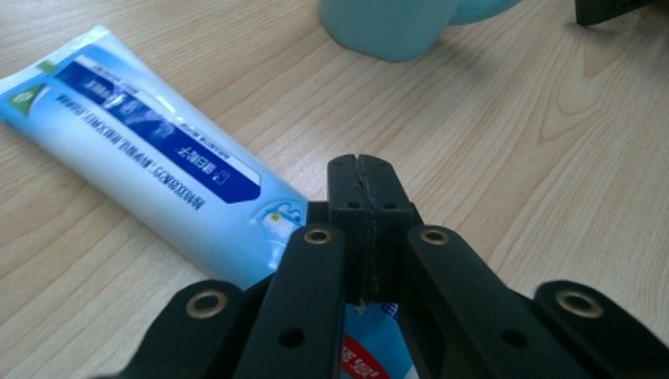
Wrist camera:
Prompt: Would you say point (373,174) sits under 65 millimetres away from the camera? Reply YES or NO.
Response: NO

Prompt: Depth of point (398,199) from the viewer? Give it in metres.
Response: I'd estimate 0.088 metres.

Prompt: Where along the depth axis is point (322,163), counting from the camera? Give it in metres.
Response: 0.153 metres or so.

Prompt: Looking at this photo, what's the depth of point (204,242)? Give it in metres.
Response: 0.107 metres.

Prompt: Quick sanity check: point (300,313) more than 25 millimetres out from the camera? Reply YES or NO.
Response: YES

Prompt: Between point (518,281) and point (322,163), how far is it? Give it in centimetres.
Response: About 9.7 centimetres apart.

